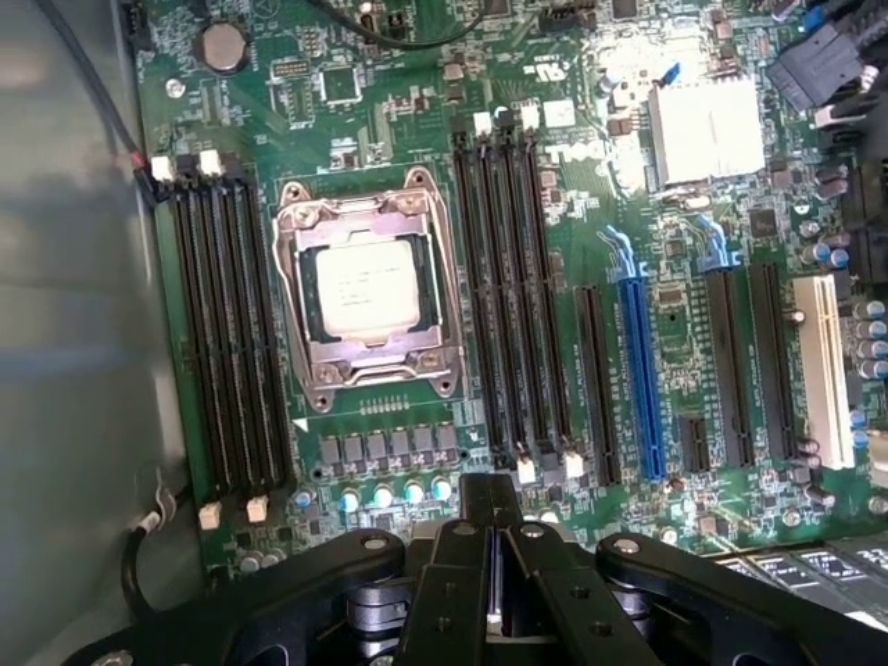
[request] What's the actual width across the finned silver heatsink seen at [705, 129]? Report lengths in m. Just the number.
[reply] 0.05
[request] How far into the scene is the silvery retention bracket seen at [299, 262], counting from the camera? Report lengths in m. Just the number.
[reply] 0.24
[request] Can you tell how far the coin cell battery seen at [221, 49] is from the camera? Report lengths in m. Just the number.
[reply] 0.24
